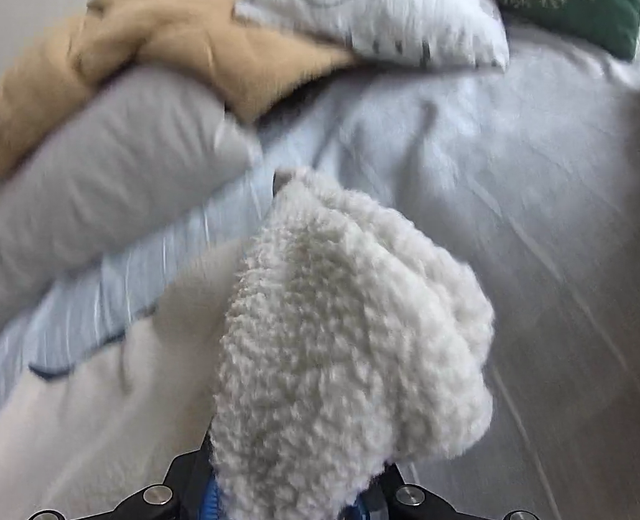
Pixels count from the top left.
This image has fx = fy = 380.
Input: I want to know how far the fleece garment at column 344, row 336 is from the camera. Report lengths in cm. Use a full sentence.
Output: In camera coordinates, the fleece garment at column 344, row 336 has a depth of 8.4 cm.
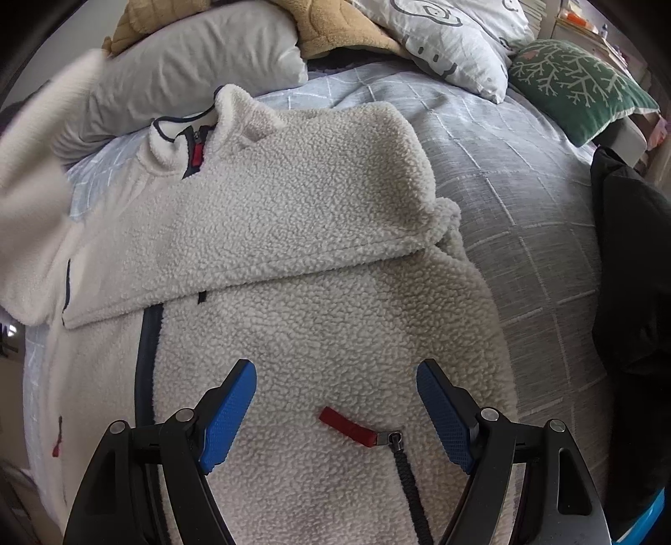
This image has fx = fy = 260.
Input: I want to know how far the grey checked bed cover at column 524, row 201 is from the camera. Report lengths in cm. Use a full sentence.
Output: In camera coordinates, the grey checked bed cover at column 524, row 201 has a depth of 18.0 cm.
